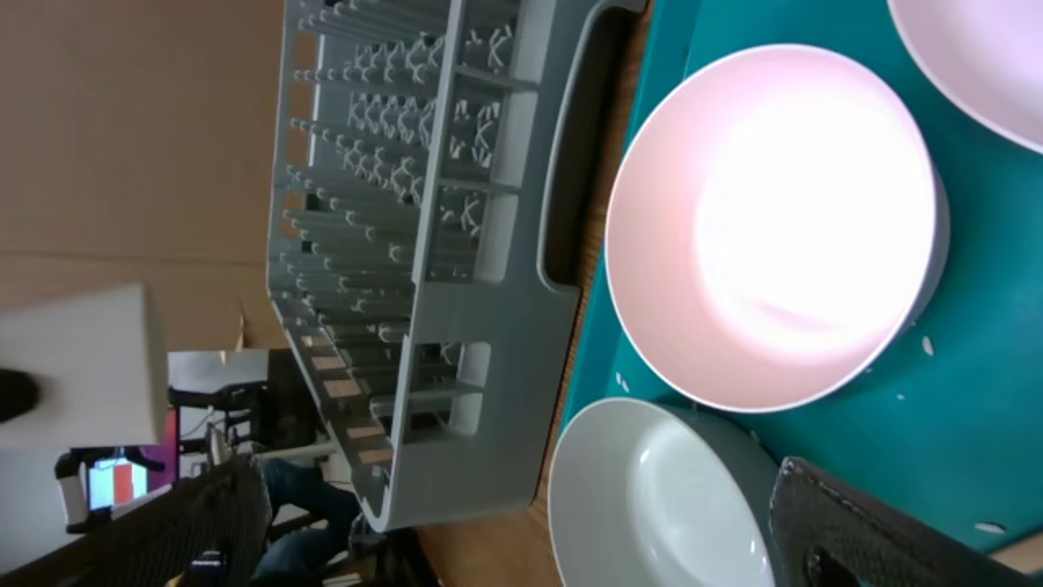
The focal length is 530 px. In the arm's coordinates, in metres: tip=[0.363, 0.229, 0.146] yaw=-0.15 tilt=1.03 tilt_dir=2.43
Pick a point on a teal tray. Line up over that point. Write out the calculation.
Teal tray: pixel (924, 432)
Where the gripper would land: (873, 404)
Offset right in the image ≈ 0.015 m
Offset up in the image ≈ -0.007 m
Image right, in the arm's axes = (cos(yaw), sin(yaw)) = (cos(-0.15), sin(-0.15)) = (0.989, -0.149)
Image up, in the arm's axes = (-sin(yaw), cos(yaw)) = (0.149, 0.989)
Move = offset right · image right + offset up · image up = 0.015 · (0.989, -0.149) + (-0.007) · (0.149, 0.989) = (0.014, -0.009) m
Goal = tip + move = (0.363, 0.229) + (0.014, -0.009) = (0.377, 0.220) m
Distance to move = √(0.014² + (-0.009)²) = 0.017 m
Lined up before moving (within 0.02 m)? 0.017 < 0.02, so yes
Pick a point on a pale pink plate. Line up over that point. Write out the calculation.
Pale pink plate: pixel (776, 242)
Where the gripper would land: (873, 404)
Offset right in the image ≈ -0.028 m
Offset up in the image ≈ 0.058 m
Image right, in the arm's axes = (cos(yaw), sin(yaw)) = (cos(-0.15), sin(-0.15)) = (0.989, -0.149)
Image up, in the arm's axes = (-sin(yaw), cos(yaw)) = (0.149, 0.989)
Move = offset right · image right + offset up · image up = -0.028 · (0.989, -0.149) + 0.058 · (0.149, 0.989) = (-0.019, 0.062) m
Goal = tip + move = (0.363, 0.229) + (-0.019, 0.062) = (0.344, 0.291) m
Distance to move = √((-0.019)² + 0.062²) = 0.065 m
Lined up before moving (within 0.02 m)? 0.065 ≥ 0.02, so no
